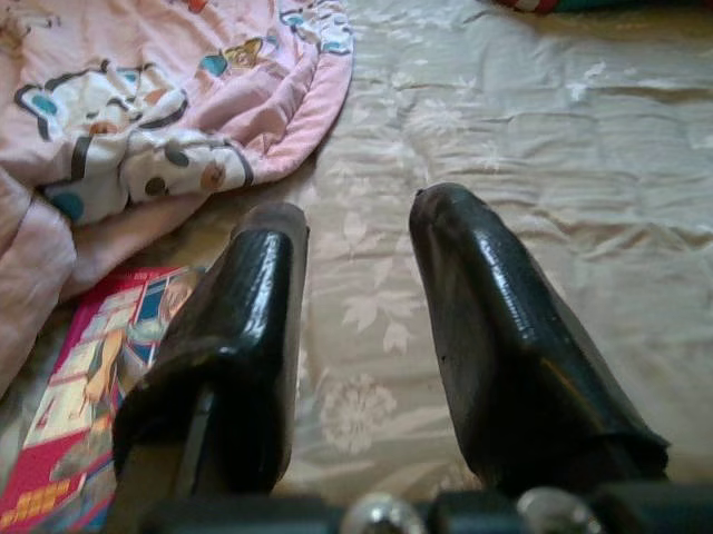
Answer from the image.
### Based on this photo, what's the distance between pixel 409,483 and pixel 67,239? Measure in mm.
321 mm

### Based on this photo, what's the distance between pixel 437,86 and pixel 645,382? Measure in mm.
487 mm

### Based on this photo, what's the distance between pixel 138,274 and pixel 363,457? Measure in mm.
250 mm

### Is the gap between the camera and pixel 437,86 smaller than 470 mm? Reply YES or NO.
NO

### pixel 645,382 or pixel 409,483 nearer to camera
pixel 409,483

